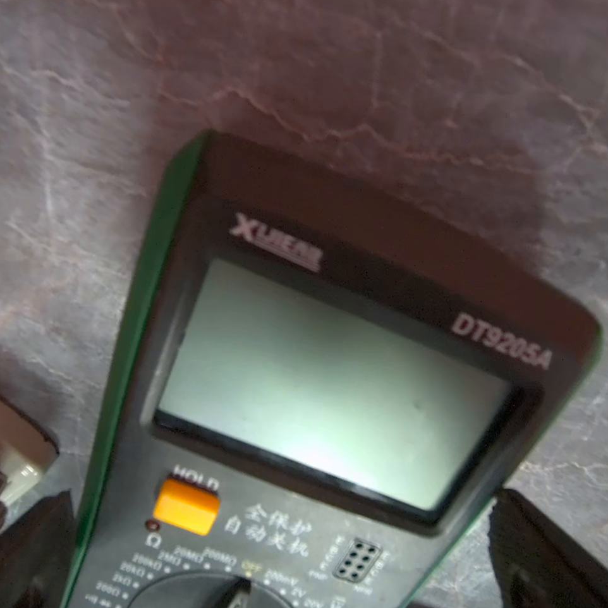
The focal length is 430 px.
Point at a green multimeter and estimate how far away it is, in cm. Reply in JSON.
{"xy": [347, 368], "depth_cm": 7.6}
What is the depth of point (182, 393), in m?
0.080
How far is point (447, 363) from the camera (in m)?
0.074
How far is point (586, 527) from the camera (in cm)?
13.0
